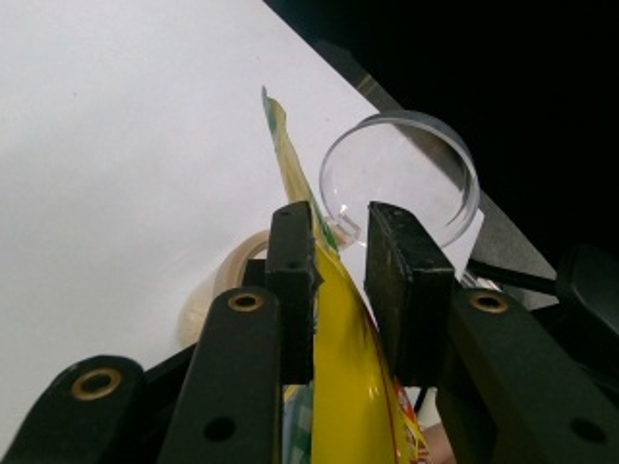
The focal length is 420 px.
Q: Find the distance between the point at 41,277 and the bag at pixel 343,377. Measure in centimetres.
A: 23.3 centimetres
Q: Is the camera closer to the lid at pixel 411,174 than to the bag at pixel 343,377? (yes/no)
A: No
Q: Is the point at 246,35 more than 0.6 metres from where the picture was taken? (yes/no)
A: No
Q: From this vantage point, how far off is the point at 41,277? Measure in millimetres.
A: 247 millimetres
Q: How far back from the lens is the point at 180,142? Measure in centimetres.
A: 32.9 centimetres
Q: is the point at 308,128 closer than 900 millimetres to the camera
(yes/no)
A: Yes
